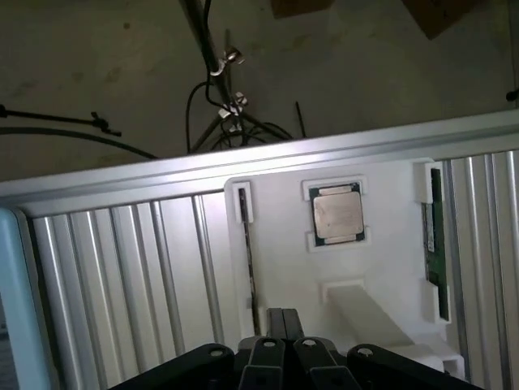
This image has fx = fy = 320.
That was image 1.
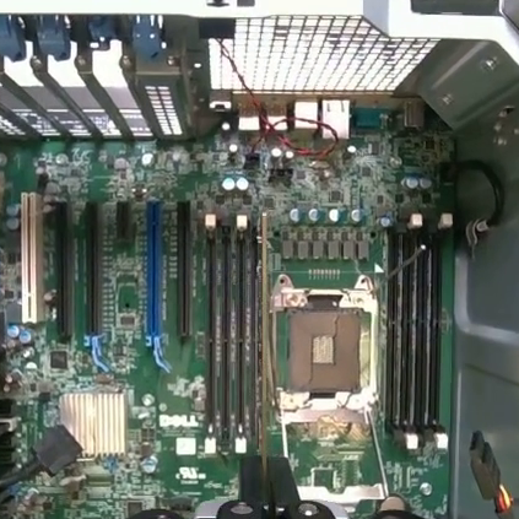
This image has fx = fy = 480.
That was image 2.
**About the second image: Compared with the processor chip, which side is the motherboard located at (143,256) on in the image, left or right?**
Left

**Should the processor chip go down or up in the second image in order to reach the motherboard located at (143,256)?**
Up

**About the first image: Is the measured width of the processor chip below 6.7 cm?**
Yes

